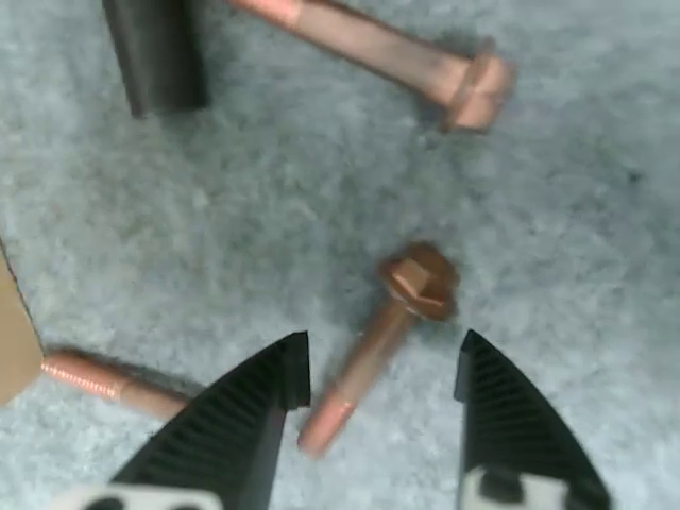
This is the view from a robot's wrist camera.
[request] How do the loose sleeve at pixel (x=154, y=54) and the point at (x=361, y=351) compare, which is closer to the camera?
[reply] loose sleeve at pixel (x=154, y=54)
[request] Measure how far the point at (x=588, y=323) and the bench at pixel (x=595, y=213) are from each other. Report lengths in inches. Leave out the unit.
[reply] 1.1
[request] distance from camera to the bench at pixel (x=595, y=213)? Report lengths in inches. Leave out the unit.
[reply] 4.4
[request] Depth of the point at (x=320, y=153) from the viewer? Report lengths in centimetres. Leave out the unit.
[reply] 12.0
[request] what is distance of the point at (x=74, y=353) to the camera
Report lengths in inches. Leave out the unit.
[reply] 6.2
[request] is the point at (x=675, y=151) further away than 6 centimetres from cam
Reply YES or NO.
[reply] YES.
